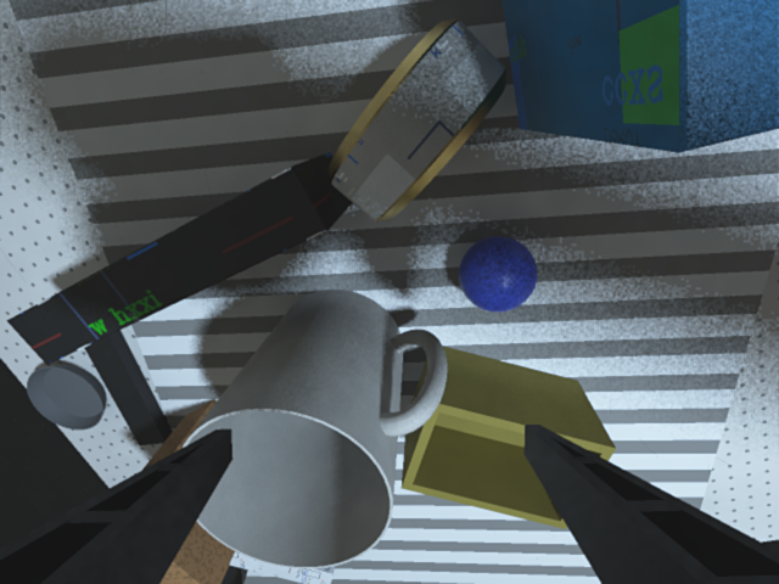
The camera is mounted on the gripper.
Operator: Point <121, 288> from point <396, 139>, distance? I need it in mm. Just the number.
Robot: 152
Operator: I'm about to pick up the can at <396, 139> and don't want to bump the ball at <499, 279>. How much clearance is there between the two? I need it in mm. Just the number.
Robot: 48
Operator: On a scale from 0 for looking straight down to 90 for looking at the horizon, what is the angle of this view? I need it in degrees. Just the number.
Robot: 24
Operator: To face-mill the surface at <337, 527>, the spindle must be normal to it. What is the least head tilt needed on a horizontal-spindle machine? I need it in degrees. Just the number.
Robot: 1
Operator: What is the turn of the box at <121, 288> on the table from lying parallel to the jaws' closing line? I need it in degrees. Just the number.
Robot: 27
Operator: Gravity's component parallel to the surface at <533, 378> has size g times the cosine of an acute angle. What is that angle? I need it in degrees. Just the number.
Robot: 0
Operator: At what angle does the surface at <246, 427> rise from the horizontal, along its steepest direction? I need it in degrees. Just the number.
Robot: 89
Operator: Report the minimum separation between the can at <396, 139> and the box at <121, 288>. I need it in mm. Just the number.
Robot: 5
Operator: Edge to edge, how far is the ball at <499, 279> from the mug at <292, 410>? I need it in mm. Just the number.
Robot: 28
